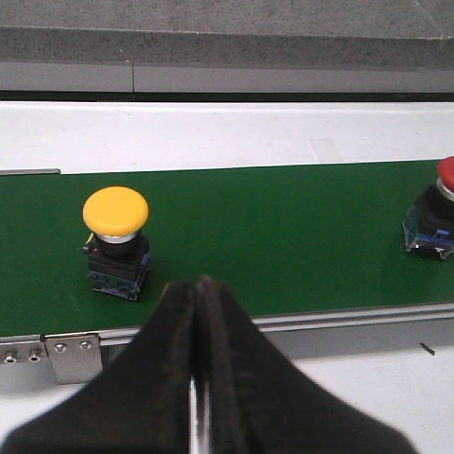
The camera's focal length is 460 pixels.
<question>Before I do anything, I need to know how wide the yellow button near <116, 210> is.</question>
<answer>Just about 3.9cm.</answer>
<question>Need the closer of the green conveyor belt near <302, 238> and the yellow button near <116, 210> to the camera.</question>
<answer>It looks like the yellow button is nearer.</answer>
